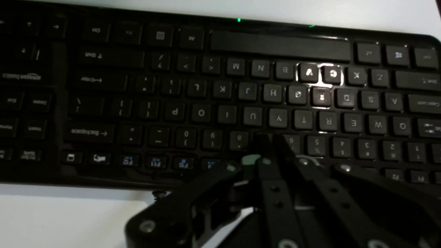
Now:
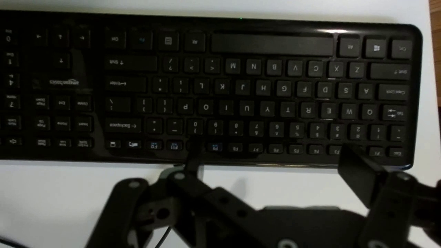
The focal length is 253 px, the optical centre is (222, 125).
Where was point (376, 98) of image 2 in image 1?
[407, 110]
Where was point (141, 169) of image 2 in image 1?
[107, 200]
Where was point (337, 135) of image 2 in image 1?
[367, 153]
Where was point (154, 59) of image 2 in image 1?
[141, 55]
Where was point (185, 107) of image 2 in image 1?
[174, 112]
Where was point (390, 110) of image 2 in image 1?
[426, 124]
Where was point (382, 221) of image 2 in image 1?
on the gripper
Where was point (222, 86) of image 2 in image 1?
[223, 88]
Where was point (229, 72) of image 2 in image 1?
[231, 73]
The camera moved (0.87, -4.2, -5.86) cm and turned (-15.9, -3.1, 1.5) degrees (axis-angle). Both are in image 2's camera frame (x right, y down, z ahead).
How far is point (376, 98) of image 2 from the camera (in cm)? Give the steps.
Match in image 1: (407, 110)
Lens distortion: small
Without the rotation = (407, 110) rotated by (15.9, 3.1, -1.5) degrees = (440, 28)
Parallax in y = 28 − 98 = -70 px
Pixels from centre = 28 − 125 = -97 px
Depth = (focal length × move down − pixels from centre × move ahead) / parallax = (253 × (-4.2) − (-97) × (-5.86)) / (-70) = (-1062.6 − 568.42) / (-70) = -1631.02 / (-70) = 23.3 cm
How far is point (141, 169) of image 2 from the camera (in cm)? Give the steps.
Match in image 1: (107, 200)
Lens distortion: small
Without the rotation = (107, 200) rotated by (15.9, 3.1, -1.5) degrees = (129, 129)
Parallax in y = 129 − 169 = -40 px
Pixels from centre = 129 − 125 = 4 px
Depth = (focal length × move down − pixels from centre × move ahead) / parallax = (253 × (-4.2) − 4 × (-5.86)) / (-40) = (-1062.6 − (-23.44)) / (-40) = -1039.16 / (-40) = 26.0 cm
